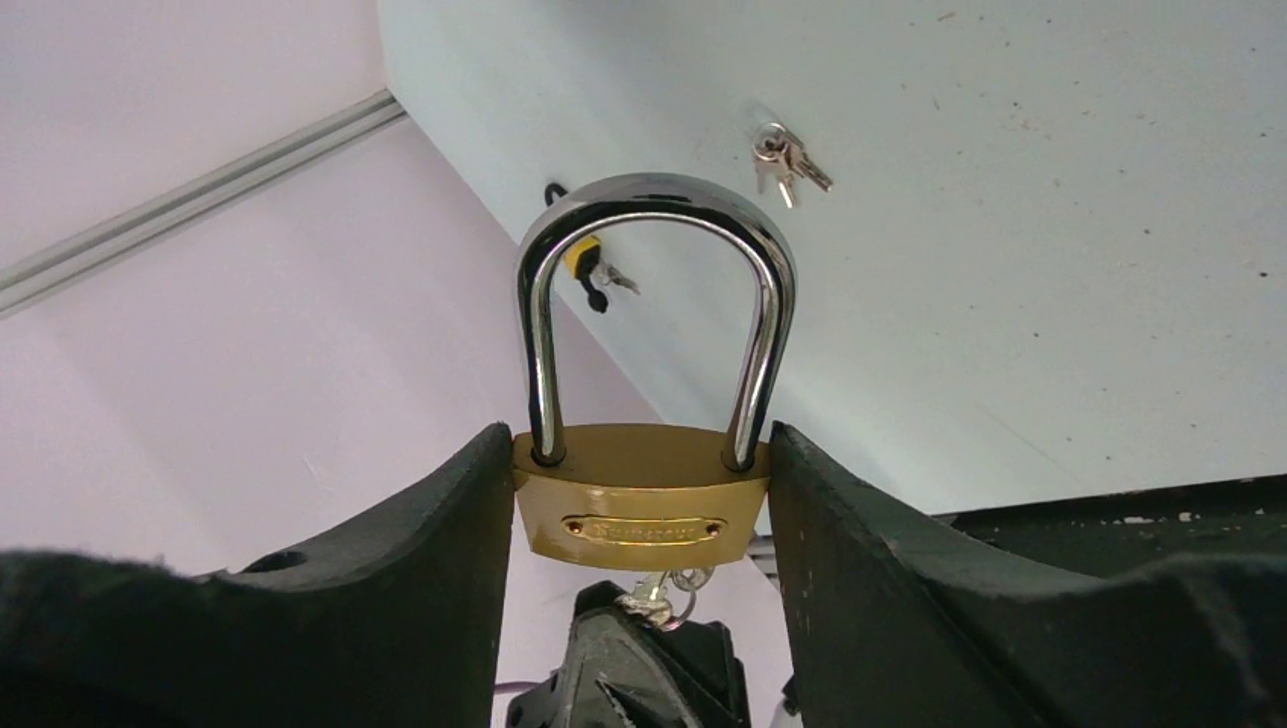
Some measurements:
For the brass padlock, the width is 4.9 cm.
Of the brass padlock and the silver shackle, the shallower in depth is the silver shackle.
